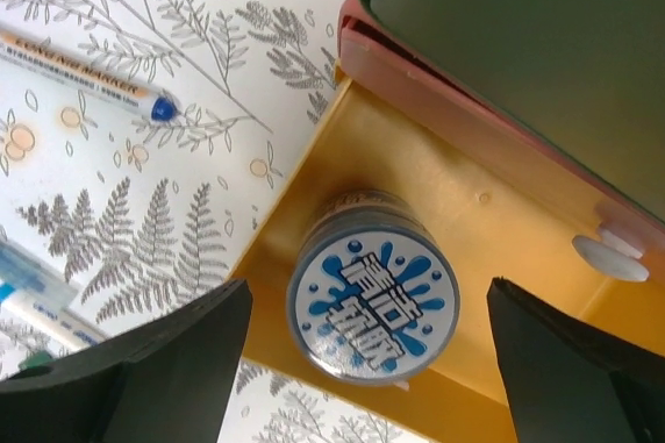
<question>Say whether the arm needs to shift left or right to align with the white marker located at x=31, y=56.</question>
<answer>Left</answer>
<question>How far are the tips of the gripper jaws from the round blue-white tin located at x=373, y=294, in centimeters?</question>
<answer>2.0 centimeters</answer>
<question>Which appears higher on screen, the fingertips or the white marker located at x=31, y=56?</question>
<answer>The white marker located at x=31, y=56</answer>
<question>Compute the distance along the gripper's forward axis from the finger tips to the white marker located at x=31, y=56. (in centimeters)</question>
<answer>9.8 centimeters</answer>
